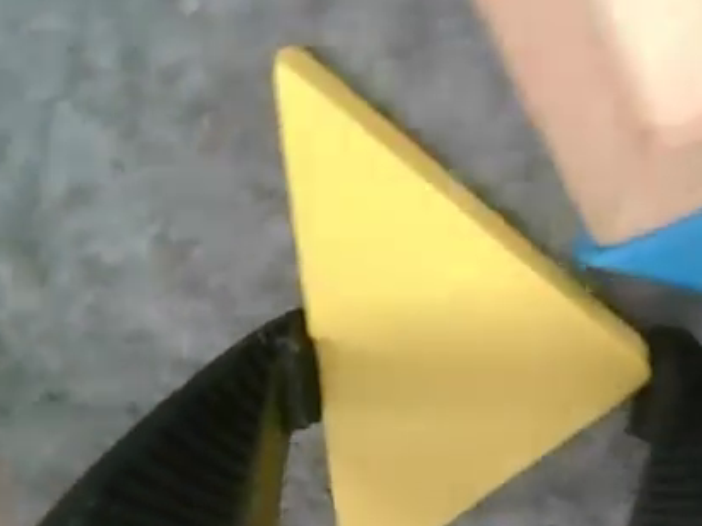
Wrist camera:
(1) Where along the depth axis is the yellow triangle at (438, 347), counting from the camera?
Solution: Estimated at 11.0 centimetres.
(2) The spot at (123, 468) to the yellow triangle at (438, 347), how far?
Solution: Approximately 4.3 centimetres.
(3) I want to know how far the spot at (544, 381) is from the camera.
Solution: Approximately 10.9 centimetres.
